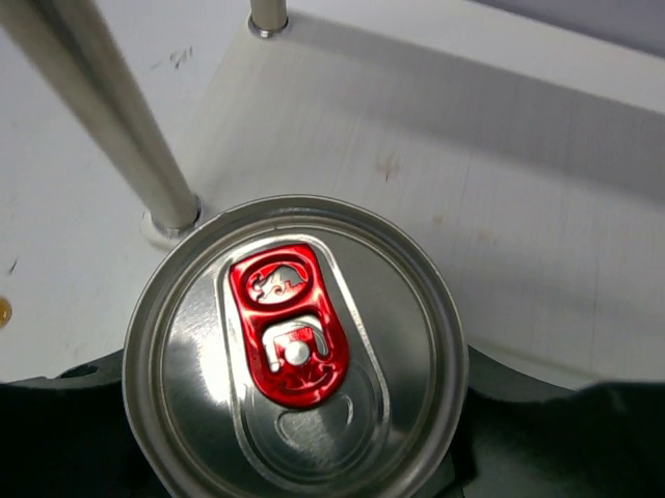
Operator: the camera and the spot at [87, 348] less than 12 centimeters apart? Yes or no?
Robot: no
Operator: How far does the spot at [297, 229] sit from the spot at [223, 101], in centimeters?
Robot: 20.6 centimeters
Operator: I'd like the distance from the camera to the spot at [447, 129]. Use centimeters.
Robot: 26.8 centimeters
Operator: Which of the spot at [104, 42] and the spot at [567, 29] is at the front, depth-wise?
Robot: the spot at [104, 42]
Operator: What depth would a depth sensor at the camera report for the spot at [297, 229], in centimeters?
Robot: 8.9 centimeters
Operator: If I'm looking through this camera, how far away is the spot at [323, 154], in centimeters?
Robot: 25.5 centimeters
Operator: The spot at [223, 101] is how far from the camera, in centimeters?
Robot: 26.2 centimeters
